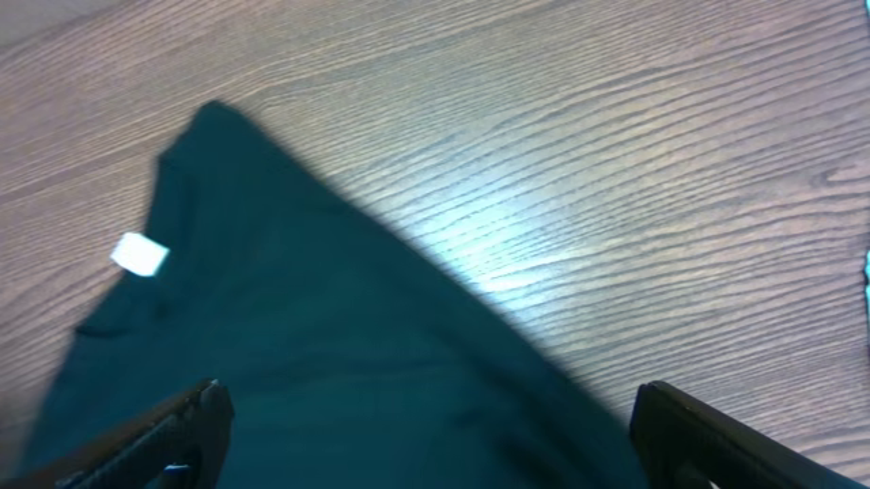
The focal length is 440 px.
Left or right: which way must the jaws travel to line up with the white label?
left
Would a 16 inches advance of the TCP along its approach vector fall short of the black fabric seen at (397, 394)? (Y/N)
N
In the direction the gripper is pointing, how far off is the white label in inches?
11 inches
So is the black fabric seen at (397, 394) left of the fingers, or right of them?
left
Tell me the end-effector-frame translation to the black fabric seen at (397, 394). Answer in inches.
1 inch to the left; 7 inches down; 7 inches forward
